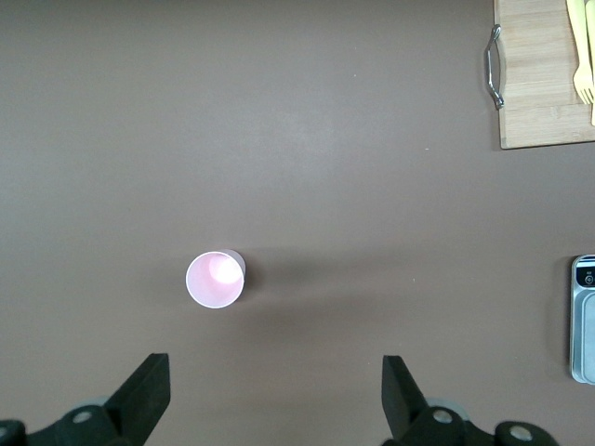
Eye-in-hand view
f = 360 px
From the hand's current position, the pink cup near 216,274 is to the left.
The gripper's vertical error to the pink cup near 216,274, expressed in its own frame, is 43mm down.
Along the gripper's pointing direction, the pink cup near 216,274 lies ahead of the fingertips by 380mm.
